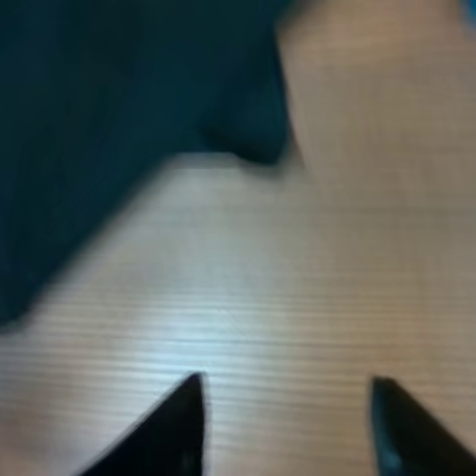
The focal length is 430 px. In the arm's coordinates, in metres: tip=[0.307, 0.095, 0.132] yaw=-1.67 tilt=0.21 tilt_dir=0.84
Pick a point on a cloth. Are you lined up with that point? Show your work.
Cloth: at (44, 93)
Where the gripper would land: (345, 222)
Offset right in the image ≈ -0.173 m
Offset up in the image ≈ 0.066 m
Image right, in the arm's axes = (cos(yaw), sin(yaw)) = (cos(-1.67), sin(-1.67)) = (-0.099, -0.995)
Image up, in the arm's axes = (-sin(yaw), cos(yaw)) = (0.995, -0.099)
Move = offset right · image right + offset up · image up = -0.173 · (-0.099, -0.995) + 0.066 · (0.995, -0.099) = (0.083, 0.166) m
New position = tip + move = (0.307, 0.095) + (0.083, 0.166) = (0.390, 0.261) m
Length of the move = √(0.083² + 0.166²) = 0.186 m
Lined up (within 0.02 m)? 0.186 ≥ 0.02, so no
